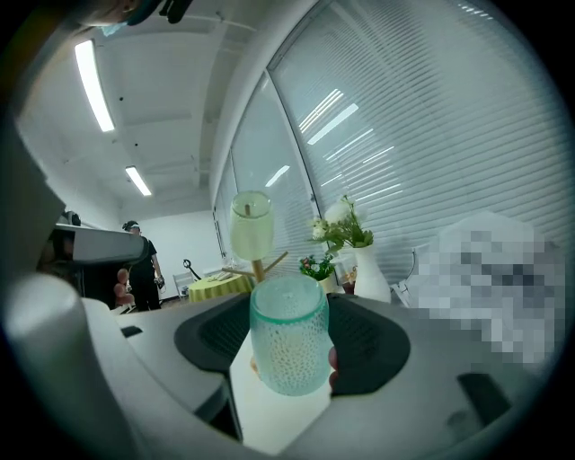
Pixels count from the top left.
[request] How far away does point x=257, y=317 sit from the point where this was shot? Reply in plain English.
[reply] 3.1in or so.
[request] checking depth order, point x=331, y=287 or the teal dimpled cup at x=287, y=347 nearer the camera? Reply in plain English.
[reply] The teal dimpled cup at x=287, y=347 is nearer the lens.
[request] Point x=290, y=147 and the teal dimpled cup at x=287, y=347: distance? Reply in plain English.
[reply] It's about 32.1in.
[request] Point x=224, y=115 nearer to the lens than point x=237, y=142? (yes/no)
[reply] No
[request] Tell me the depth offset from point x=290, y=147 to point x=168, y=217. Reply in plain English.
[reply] 97.7in, approximately.
